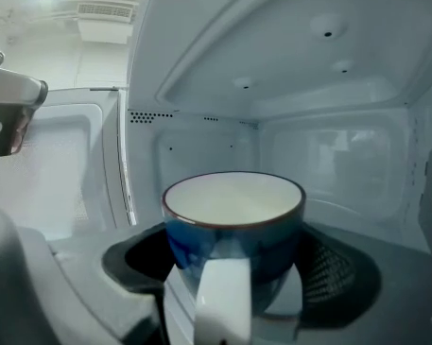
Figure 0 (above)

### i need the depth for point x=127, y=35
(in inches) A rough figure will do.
65

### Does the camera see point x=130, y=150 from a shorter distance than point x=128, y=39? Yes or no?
Yes.

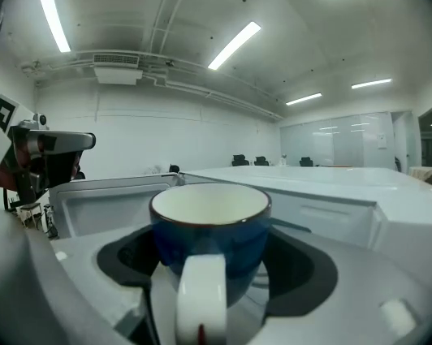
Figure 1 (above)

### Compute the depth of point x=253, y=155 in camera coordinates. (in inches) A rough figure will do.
184

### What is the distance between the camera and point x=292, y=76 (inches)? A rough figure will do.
124

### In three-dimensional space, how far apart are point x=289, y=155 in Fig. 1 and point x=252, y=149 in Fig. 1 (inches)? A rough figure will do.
81

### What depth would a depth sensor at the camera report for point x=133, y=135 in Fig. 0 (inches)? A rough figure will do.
8

